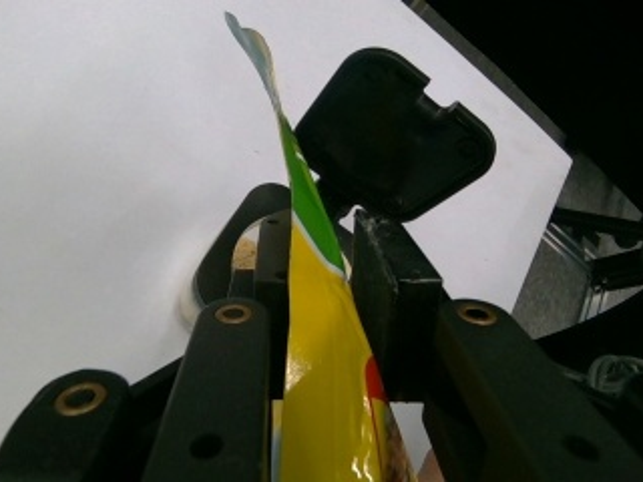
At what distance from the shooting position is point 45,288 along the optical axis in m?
0.230

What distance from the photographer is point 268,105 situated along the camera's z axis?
326mm

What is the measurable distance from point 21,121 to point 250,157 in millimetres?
145

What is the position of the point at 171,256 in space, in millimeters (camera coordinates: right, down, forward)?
(-94, 9, 266)

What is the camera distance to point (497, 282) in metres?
0.375

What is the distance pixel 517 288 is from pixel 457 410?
1.115 ft

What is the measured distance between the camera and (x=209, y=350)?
6.5 centimetres

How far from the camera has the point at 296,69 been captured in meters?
0.348

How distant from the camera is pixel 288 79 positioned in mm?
342

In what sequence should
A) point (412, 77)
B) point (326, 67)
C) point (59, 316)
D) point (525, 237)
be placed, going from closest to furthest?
point (412, 77), point (59, 316), point (326, 67), point (525, 237)

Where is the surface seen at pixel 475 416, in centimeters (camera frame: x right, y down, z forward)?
(2.1, 2.4, 6.2)

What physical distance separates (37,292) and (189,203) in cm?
10.3

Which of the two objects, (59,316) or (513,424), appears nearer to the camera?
(513,424)

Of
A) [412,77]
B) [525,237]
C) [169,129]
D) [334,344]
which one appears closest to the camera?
[334,344]

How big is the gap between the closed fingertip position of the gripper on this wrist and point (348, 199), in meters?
0.115

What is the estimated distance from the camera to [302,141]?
8.13 inches

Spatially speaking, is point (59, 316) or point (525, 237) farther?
point (525, 237)

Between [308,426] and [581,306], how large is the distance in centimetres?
156.9

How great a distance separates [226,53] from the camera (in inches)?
12.75

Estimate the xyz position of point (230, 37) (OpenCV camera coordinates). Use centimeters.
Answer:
(-7.1, -15.7, 32.9)

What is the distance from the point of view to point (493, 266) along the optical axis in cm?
37.8

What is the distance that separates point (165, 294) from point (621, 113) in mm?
1287

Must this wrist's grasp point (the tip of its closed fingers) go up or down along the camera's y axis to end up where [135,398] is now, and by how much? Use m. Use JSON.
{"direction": "down", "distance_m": 0.022}

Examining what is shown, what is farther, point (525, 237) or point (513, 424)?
point (525, 237)

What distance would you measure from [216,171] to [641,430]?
26.9 centimetres

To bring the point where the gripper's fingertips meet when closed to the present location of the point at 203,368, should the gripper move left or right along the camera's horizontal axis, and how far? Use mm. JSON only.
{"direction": "left", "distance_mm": 17}

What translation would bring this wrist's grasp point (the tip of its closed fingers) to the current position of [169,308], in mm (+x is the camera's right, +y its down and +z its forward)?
(-92, 39, 145)
